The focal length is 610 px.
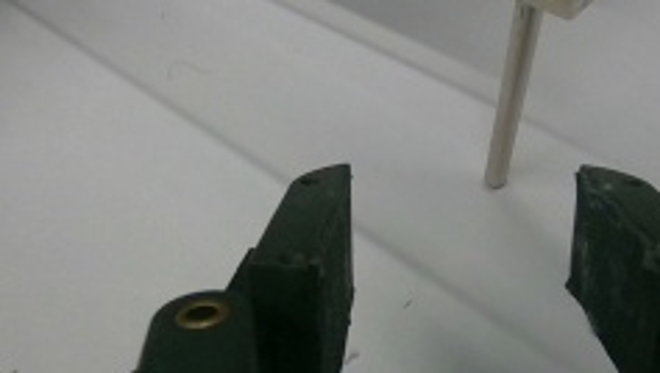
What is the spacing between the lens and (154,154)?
192 mm

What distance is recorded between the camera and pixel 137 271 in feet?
0.56

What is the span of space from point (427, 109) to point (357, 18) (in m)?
0.05

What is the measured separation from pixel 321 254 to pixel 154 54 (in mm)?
164

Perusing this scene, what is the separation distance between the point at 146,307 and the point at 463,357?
8.1 cm

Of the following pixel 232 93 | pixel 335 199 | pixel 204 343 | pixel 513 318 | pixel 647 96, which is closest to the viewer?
pixel 204 343

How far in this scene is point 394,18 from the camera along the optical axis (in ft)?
0.67

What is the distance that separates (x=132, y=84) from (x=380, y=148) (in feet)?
0.30

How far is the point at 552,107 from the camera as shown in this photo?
0.17 m

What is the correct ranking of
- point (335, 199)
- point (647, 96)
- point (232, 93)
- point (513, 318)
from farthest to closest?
point (232, 93)
point (647, 96)
point (513, 318)
point (335, 199)

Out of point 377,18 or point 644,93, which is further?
point 377,18

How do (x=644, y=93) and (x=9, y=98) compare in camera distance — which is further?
(x=9, y=98)

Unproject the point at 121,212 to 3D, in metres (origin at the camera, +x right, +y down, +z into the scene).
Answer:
(-0.058, 0.007, 0.181)

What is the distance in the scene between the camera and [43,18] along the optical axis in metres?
0.24

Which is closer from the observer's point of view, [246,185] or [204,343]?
[204,343]

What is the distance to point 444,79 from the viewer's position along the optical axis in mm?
184

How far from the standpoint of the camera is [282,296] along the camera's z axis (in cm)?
7.4

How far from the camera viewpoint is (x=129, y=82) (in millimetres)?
213

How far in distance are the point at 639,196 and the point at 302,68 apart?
138mm

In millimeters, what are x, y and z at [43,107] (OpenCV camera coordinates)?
(-94, -27, 215)

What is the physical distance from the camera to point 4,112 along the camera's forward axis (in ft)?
0.71

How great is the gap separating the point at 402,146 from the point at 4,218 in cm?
11.8

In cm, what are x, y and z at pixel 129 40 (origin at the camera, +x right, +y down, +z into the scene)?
(-7.1, -5.2, 22.7)
